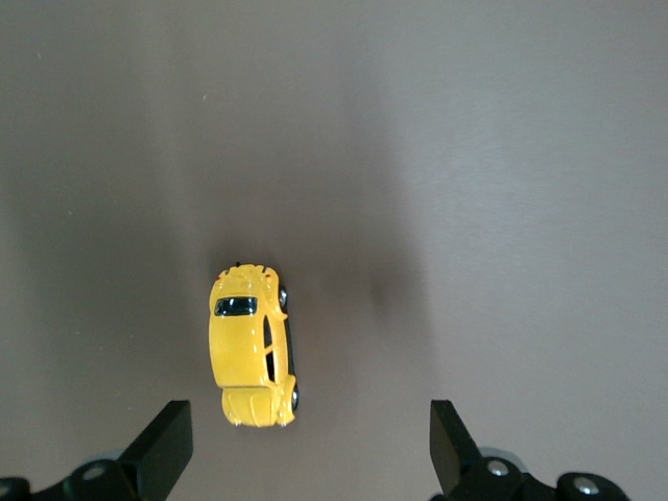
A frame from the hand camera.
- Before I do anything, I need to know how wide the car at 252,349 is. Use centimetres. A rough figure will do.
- Around 5cm across.
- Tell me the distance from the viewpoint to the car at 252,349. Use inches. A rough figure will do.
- The car at 252,349 sits about 9in away.
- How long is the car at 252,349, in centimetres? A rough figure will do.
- About 10cm.
